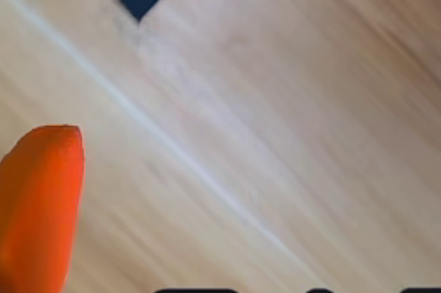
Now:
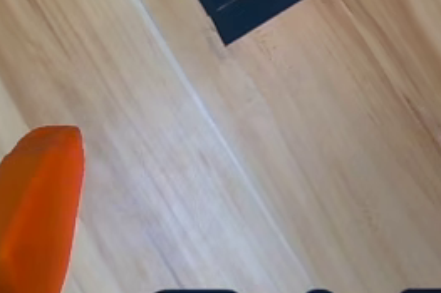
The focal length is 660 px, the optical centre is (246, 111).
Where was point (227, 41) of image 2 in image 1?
[138, 15]
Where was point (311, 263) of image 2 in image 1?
[315, 260]
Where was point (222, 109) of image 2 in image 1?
[158, 105]
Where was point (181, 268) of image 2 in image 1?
out of view
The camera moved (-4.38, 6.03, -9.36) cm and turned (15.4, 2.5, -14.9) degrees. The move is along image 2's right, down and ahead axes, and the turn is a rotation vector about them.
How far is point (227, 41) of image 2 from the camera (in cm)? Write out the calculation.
Match in image 1: (138, 15)
Lens distortion: small
With the camera's turn undone = (138, 15) rotated by (-15.4, -2.5, 14.9) degrees = (115, 163)
Disparity in y = 163 - 41 = 122 px
Pixels from centre = 163 - 111 = 52 px
Depth = (focal length · move down - pixels from centre · move ahead) / disparity = (660 · 6.03 - 52 · (-9.36)) / 122 = (3979.8 - (-486.72)) / 122 = 4466.52 / 122 = 36.6 cm
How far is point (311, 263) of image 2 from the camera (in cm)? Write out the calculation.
Match in image 1: (315, 260)
Lens distortion: small
With the camera's turn undone = (315, 260) rotated by (-15.4, -2.5, 14.9) degrees = (222, 472)
Disparity in y = 472 - 263 = 209 px
Pixels from centre = 472 - 111 = 361 px
Depth = (focal length · move down - pixels from centre · move ahead) / disparity = (660 · 6.03 - 361 · (-9.36)) / 209 = (3979.8 - (-3378.96)) / 209 = 7358.76 / 209 = 35.2 cm
